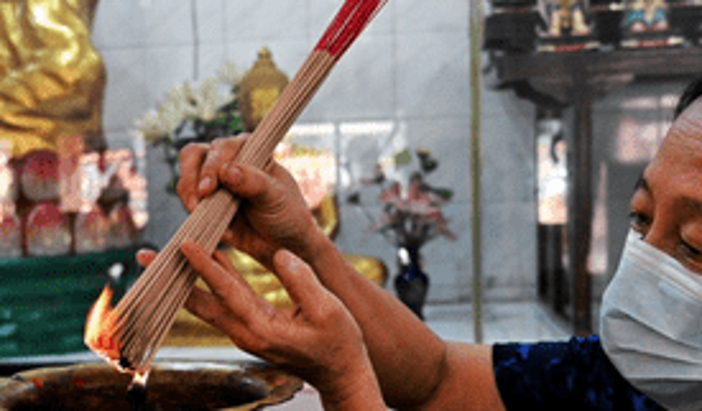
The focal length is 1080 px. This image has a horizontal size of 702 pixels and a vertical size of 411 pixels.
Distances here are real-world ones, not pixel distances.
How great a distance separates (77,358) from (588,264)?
1410mm

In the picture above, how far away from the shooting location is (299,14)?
3.15m

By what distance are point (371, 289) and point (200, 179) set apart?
1.28 feet

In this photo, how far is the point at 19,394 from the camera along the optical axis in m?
0.84

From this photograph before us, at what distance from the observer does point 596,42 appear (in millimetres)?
2889

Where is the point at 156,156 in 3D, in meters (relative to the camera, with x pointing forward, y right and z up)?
(3.16, -0.58, 0.14)

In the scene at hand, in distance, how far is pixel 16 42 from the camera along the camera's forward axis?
3.15 meters

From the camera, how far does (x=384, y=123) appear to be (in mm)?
3110

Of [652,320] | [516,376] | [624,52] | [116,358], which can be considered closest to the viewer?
[116,358]

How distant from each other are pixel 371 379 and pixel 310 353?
8cm

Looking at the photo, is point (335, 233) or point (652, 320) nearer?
point (652, 320)

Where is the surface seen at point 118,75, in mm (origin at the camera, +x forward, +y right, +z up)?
(3209, -699, 392)

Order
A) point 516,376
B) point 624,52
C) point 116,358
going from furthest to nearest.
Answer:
point 624,52
point 516,376
point 116,358

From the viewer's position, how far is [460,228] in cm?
302

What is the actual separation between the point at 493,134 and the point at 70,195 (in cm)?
122

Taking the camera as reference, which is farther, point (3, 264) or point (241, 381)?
point (3, 264)

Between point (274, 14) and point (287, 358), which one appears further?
point (274, 14)

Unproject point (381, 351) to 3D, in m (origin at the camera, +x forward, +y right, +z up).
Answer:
(1.33, 0.04, -0.18)

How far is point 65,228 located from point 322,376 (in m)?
2.30

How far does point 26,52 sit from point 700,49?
6.09ft

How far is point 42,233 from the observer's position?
3.05m

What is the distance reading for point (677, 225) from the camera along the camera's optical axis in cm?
104

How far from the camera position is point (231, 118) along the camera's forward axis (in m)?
3.12
